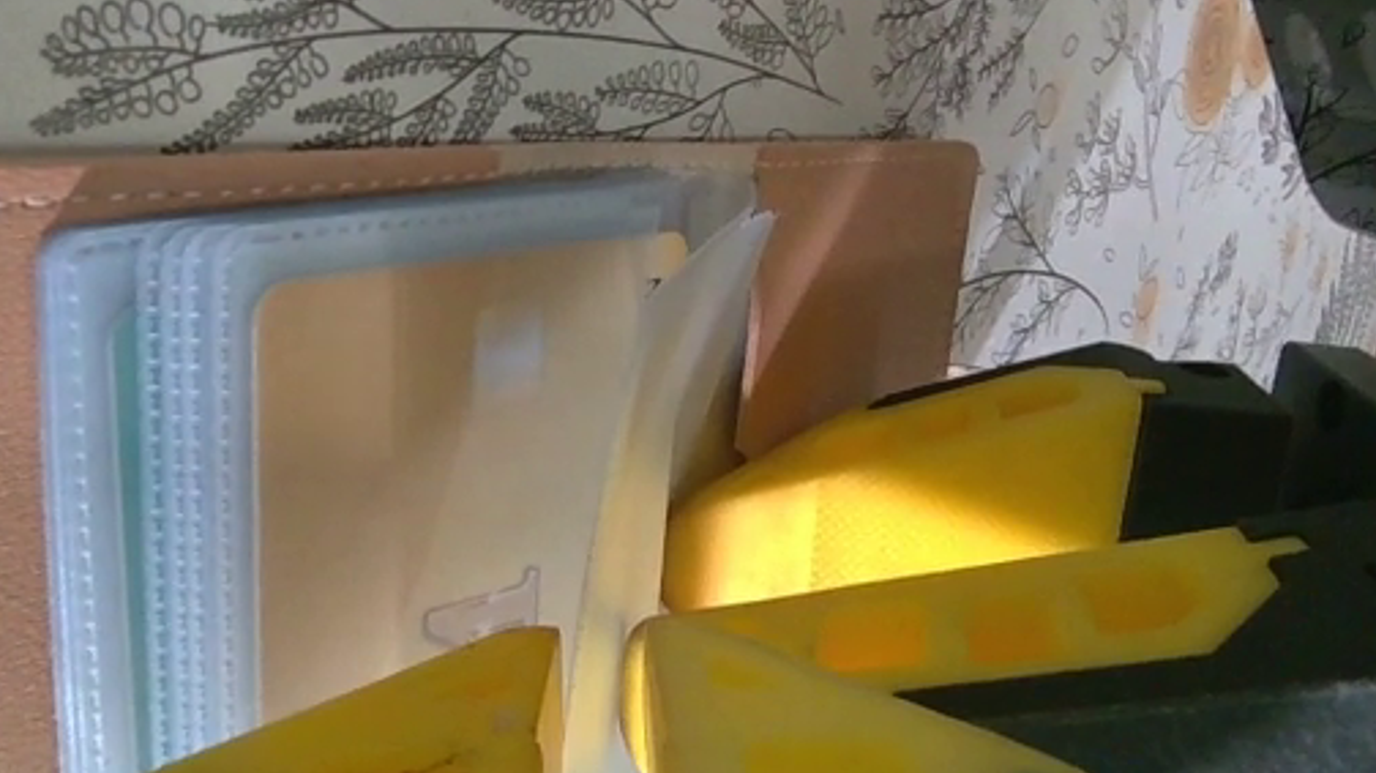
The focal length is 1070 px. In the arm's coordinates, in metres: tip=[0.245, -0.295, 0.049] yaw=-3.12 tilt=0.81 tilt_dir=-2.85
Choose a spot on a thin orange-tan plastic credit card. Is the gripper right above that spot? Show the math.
Thin orange-tan plastic credit card: at (389, 449)
Going straight down, the gripper lands at: (462, 591)
Error right in the picture: about -0.008 m
Error up in the picture: about 0.018 m
Picture right, in the arm's axes = (cos(yaw), sin(yaw)) = (cos(-3.12), sin(-3.12)) = (-1.000, -0.022)
Picture up, in the arm's axes = (-sin(yaw), cos(yaw)) = (0.022, -1.000)
Move = error right * picture right + error up * picture up = -0.008 * (-1.000, -0.022) + 0.018 * (0.022, -1.000) = (0.008, -0.018) m
Goal = tip + move = (0.245, -0.295) + (0.008, -0.018) = (0.253, -0.313) m
Distance to move = sqrt(0.008^2 + (-0.018)^2) = 0.01970 m
Lined up (within 0.02 m)? 0.01970 < 0.02, so yes
